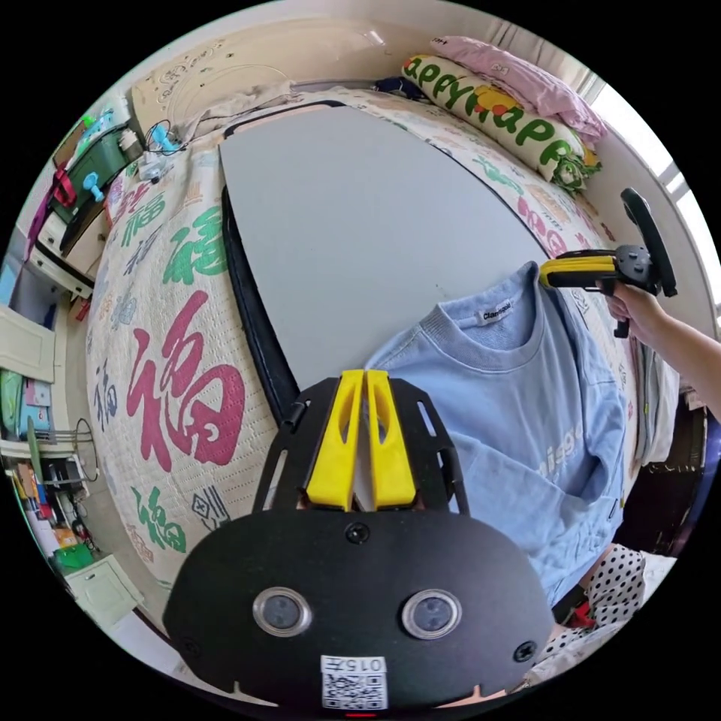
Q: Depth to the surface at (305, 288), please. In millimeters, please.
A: 207 mm
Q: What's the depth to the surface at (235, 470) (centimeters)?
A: 17.6 cm
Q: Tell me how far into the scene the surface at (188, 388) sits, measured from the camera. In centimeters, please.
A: 18.9 cm
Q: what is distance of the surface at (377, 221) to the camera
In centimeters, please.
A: 23.7 cm
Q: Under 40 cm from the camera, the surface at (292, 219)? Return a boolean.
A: true
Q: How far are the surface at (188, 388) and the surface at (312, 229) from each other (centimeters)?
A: 24.1 cm
